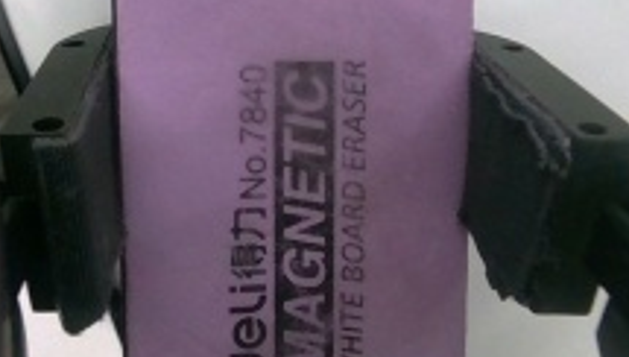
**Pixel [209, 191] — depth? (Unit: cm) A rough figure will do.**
approx. 9 cm

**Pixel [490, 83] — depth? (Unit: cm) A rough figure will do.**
approx. 9 cm

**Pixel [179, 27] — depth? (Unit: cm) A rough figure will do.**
approx. 9 cm

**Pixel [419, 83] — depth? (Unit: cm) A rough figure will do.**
approx. 10 cm

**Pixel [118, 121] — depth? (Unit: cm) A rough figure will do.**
approx. 9 cm

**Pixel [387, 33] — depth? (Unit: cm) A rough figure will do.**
approx. 9 cm

